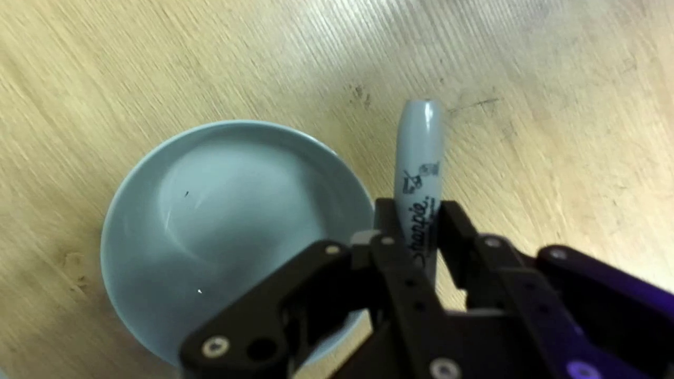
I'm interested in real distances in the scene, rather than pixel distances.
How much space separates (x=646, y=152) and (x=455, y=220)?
31.0cm

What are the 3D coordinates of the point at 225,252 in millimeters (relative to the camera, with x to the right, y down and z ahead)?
(-92, 50, 312)

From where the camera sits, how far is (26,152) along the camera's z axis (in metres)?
0.28

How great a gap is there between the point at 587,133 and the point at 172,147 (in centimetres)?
33.5

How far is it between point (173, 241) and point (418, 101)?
232mm

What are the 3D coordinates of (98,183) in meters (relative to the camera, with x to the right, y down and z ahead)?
(-0.180, -0.005, 0.287)

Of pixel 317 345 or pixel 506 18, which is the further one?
pixel 506 18

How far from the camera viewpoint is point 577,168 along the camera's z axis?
1.121 feet

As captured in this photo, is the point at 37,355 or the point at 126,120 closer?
the point at 126,120

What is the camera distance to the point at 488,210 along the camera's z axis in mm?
337

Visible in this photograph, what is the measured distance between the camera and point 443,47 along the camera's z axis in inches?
11.98

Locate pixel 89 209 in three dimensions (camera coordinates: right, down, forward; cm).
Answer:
(-18.8, 1.4, 29.0)

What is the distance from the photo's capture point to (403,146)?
0.16 m

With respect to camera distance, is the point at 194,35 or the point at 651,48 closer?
the point at 194,35

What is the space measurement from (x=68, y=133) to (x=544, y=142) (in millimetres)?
374

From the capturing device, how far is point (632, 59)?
0.33m

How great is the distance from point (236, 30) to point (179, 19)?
3.9 cm

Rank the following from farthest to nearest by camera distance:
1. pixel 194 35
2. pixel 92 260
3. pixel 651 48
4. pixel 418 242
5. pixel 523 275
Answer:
pixel 651 48 → pixel 92 260 → pixel 194 35 → pixel 418 242 → pixel 523 275

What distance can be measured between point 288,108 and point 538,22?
0.696ft

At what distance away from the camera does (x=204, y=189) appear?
0.30 meters

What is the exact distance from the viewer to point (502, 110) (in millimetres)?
321

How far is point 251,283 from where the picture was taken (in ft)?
1.05

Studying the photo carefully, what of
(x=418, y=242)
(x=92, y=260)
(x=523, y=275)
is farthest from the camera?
(x=92, y=260)
